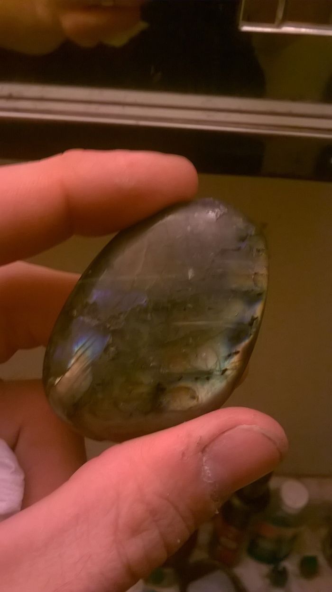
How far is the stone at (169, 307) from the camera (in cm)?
11.2
